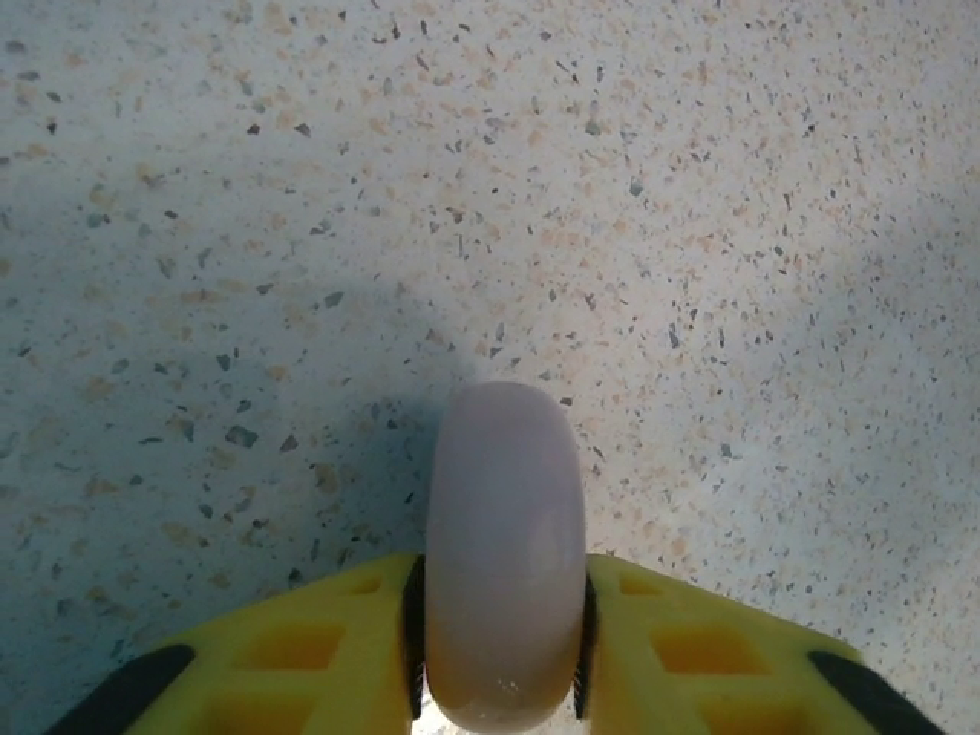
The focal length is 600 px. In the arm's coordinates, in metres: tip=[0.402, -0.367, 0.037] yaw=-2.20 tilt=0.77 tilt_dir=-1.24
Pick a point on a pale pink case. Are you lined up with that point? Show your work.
Pale pink case: pixel (506, 507)
Spot straight below the gripper: (497, 585)
Gap right in the picture ≈ -0.007 m
Gap up in the picture ≈ 0.013 m
Picture right, in the arm's axes = (cos(yaw), sin(yaw)) = (cos(-2.20), sin(-2.20)) = (-0.589, -0.808)
Picture up, in the arm's axes = (-sin(yaw), cos(yaw)) = (0.808, -0.589)
Move = gap right × picture right + gap up × picture up = -0.007 × (-0.589, -0.808) + 0.013 × (0.808, -0.589) = (0.015, -0.002) m
Goal = tip + move = (0.402, -0.367) + (0.015, -0.002) = (0.417, -0.369) m
Length of the move = √(0.015² + (-0.002)²) = 0.015 m
Lined up (within 0.02 m)? 0.015 < 0.02, so yes
